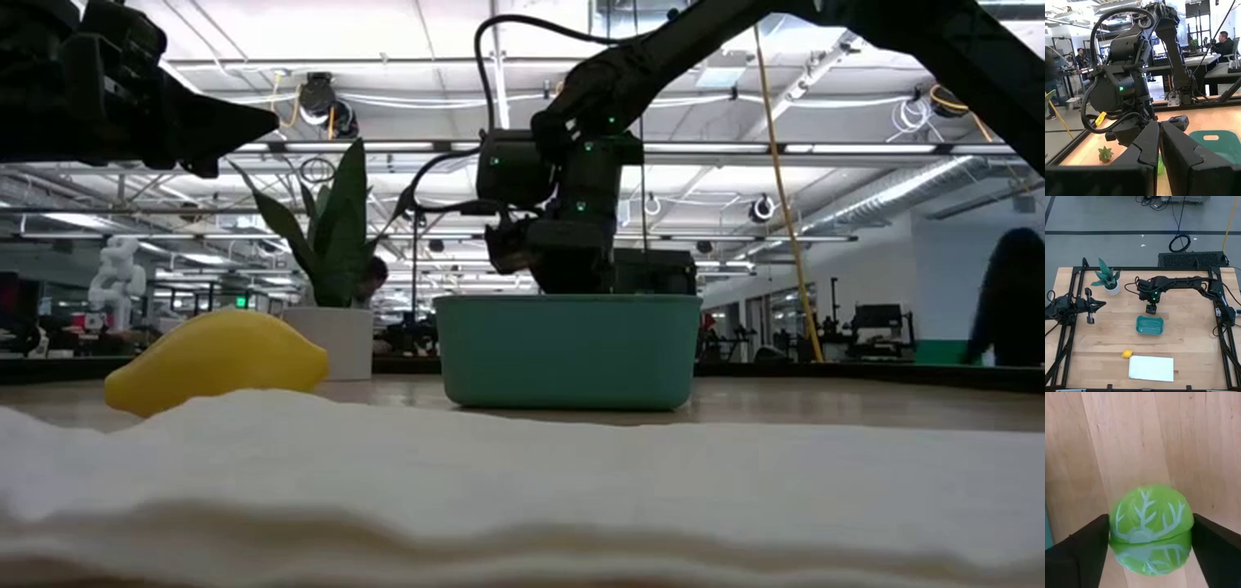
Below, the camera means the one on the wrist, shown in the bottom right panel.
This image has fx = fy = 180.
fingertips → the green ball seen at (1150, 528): 0.9 inches
